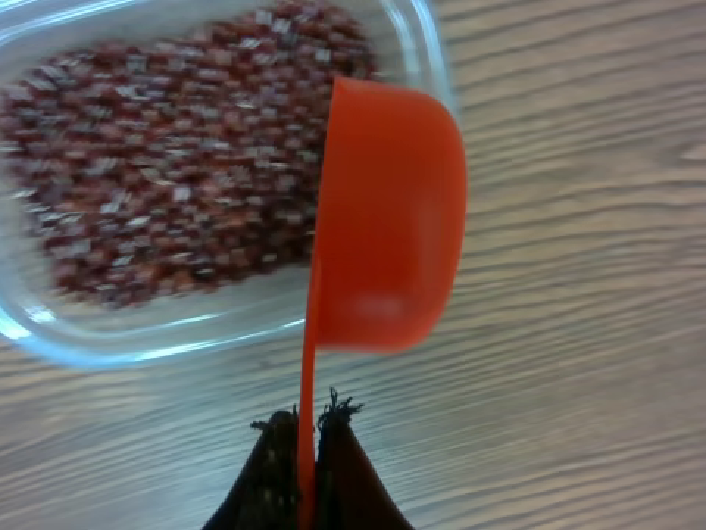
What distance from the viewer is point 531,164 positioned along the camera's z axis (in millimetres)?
233

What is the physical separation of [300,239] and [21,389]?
0.160m

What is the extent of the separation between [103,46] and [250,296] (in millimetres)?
107

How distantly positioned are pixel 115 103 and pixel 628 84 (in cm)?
22.6

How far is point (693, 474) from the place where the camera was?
29.6 centimetres

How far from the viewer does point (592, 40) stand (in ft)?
0.735

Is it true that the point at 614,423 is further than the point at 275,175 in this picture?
Yes

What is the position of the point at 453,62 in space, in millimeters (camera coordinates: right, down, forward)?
(45, -90, 216)

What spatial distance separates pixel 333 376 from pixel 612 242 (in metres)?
0.157

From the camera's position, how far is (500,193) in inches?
9.23

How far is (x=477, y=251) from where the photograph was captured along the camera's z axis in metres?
0.240

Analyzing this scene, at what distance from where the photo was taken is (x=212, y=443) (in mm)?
242

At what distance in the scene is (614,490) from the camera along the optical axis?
29.0 centimetres

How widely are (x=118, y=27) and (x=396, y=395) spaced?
205 millimetres

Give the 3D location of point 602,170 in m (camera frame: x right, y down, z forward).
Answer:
(0.121, -0.046, 0.240)

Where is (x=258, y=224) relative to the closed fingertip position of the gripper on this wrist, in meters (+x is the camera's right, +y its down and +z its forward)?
(-0.029, -0.050, 0.084)

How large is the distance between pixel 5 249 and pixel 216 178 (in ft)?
0.257

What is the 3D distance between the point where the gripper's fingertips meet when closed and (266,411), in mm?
157

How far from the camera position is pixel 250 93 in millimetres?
170

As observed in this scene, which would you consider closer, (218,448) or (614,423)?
(218,448)

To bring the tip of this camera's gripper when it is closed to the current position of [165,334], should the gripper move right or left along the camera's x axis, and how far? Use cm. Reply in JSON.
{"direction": "left", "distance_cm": 7.0}

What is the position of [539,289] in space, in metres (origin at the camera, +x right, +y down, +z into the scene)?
(0.094, 0.012, 0.250)

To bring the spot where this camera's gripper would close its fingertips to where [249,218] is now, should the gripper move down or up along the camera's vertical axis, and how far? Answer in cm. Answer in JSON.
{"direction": "up", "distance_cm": 5.2}

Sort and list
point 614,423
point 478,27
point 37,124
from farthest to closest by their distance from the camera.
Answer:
point 614,423 → point 478,27 → point 37,124

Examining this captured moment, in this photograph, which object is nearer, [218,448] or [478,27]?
[478,27]

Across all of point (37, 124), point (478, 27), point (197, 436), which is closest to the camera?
point (37, 124)

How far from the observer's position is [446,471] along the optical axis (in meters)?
0.268
